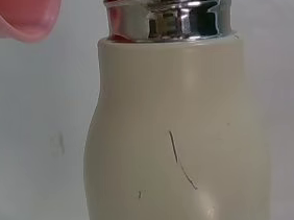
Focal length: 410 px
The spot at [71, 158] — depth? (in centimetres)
37.9
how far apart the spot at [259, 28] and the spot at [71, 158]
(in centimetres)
30.4
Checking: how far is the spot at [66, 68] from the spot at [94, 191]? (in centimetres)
25.6
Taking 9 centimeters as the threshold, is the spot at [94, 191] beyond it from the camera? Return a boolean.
True
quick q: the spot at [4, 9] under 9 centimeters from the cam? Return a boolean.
False
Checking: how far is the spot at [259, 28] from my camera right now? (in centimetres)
53.5
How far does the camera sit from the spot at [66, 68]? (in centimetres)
38.0
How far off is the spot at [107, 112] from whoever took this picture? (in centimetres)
13.1
